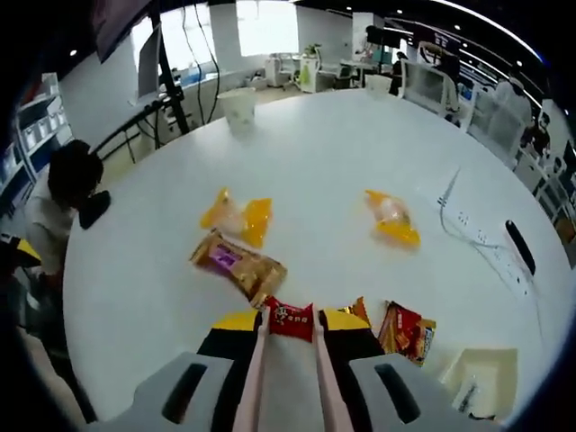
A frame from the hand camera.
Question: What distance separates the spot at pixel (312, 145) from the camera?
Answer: 11.6 in

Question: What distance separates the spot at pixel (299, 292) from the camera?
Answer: 6.0 in

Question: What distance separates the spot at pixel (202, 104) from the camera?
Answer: 61.0 in

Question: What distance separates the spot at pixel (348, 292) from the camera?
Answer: 5.9 in

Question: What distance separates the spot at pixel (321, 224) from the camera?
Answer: 7.7 in

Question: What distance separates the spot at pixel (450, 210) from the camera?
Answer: 7.9 in

